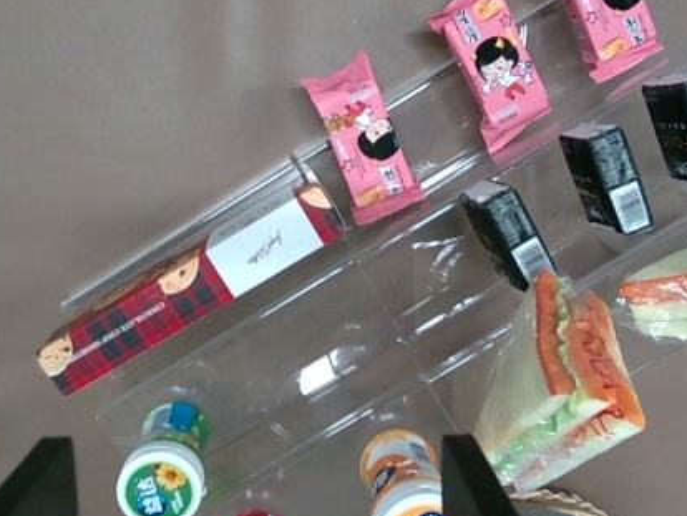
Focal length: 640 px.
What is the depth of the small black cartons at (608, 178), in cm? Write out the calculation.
Actual size ≈ 4.2 cm
Edge pixels: (577, 189), (638, 169)
Apparent size = sqrt((638 - 577)^2 + (189 - 169)^2) = 64 px
Distance from the camera = focal length * actual size / apparent size = 640 * 4.2 / 64 = 42.0 cm
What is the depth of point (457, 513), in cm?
12.3
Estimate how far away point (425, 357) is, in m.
0.580
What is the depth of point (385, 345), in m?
0.577
